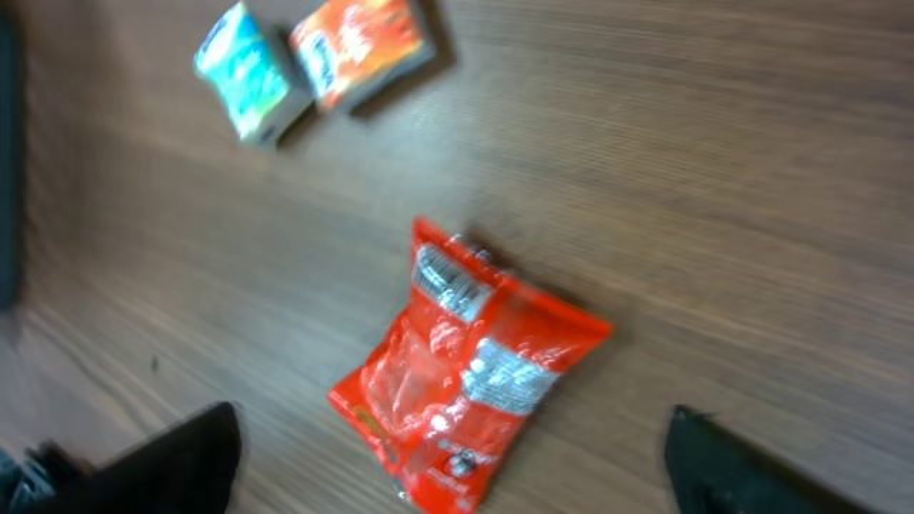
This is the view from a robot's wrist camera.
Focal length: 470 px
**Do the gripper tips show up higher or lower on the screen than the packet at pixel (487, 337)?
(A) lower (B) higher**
A

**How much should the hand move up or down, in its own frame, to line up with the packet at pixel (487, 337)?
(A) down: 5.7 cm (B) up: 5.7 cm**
A

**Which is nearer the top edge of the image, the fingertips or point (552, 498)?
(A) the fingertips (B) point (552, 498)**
A

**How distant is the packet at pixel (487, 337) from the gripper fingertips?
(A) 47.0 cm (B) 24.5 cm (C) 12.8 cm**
C

